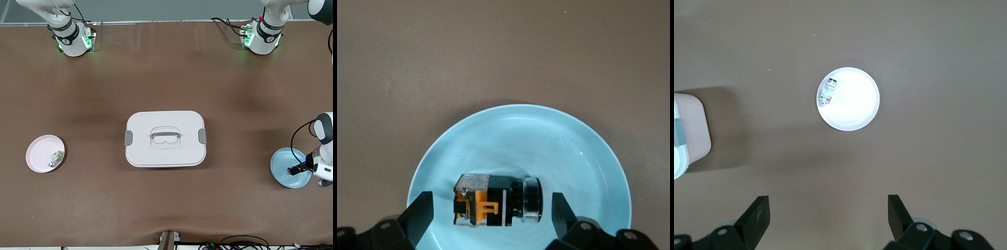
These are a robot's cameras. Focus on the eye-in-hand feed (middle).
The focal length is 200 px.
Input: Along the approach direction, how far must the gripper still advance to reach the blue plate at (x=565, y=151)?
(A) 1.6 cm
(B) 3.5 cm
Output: (A) 1.6 cm
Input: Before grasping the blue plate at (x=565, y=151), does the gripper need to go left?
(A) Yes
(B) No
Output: (B) No
